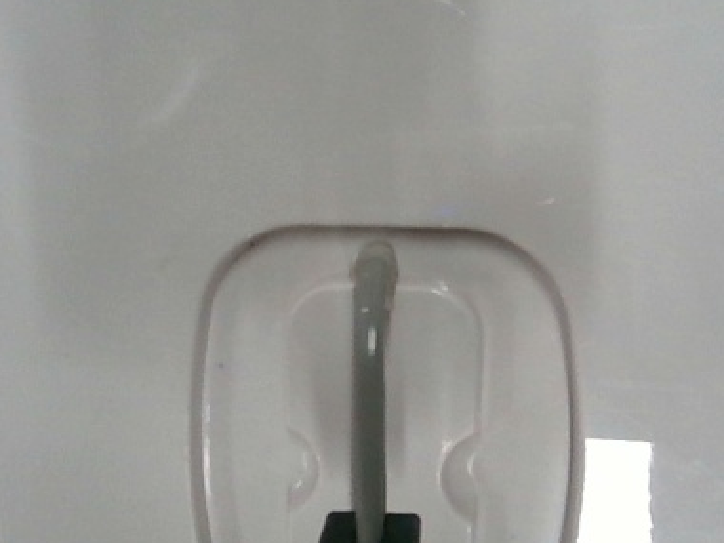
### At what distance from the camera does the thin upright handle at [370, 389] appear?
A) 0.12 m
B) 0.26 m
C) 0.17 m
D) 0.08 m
C

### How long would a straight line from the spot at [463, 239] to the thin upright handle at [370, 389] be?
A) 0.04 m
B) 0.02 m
A

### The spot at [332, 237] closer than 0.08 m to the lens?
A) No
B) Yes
A

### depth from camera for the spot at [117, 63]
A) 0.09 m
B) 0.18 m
B

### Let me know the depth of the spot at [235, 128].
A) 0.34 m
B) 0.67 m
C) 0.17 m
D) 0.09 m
C

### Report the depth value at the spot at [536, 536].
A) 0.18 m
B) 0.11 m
A

